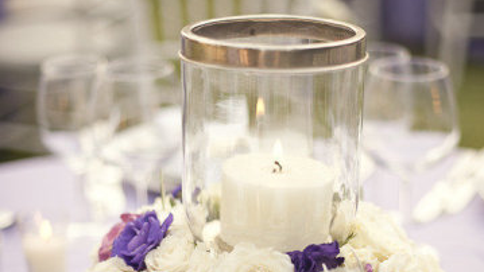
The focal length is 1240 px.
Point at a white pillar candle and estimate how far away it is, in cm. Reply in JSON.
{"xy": [275, 201], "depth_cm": 83.7}
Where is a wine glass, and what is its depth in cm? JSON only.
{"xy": [72, 112], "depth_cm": 120.7}
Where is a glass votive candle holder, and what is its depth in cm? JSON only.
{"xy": [45, 255], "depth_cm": 105.9}
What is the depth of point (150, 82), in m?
1.119
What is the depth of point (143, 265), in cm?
86.5
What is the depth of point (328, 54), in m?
0.806
